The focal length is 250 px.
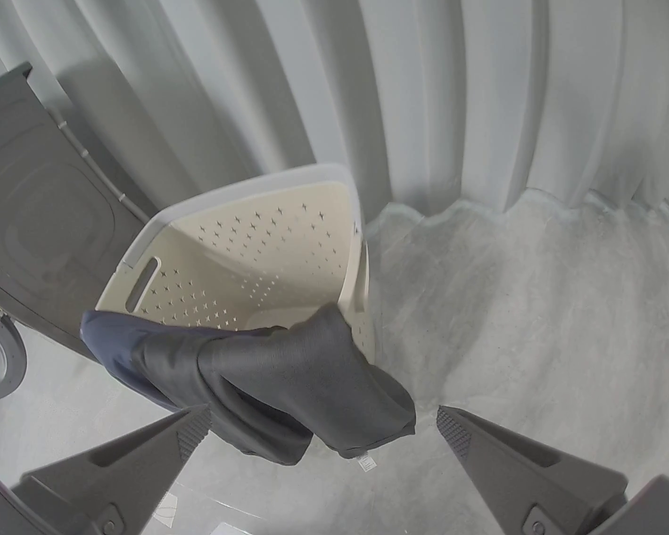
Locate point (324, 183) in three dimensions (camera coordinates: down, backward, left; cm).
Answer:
(-11.5, -32.6, 1.3)

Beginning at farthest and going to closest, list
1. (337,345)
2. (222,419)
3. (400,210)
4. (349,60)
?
(400,210) → (349,60) → (222,419) → (337,345)

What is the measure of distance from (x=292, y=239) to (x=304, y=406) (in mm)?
299

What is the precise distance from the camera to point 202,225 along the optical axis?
408 mm

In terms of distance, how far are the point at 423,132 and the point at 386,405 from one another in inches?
21.73

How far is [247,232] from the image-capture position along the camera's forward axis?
16.45 inches

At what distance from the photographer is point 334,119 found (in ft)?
1.585

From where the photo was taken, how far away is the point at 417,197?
67.0 centimetres

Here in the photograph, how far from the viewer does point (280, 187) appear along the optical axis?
0.345 metres

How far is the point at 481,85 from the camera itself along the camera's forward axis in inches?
17.11

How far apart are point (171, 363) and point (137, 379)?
0.082m

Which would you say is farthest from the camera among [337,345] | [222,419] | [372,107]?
[372,107]

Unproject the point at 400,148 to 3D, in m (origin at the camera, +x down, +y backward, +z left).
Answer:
(-0.304, -0.586, -0.170)

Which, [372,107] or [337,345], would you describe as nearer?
[337,345]

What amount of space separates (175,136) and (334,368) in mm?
680

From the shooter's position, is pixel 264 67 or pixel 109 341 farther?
pixel 264 67

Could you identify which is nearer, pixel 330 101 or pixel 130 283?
pixel 130 283

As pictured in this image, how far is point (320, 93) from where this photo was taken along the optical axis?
45.4 cm

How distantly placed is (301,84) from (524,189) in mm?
693

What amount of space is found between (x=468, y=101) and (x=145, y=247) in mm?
756

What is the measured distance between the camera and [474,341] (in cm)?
46.0

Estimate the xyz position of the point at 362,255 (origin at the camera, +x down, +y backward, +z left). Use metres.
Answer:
(-0.011, -0.211, -0.024)

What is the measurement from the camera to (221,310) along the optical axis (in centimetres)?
53.1
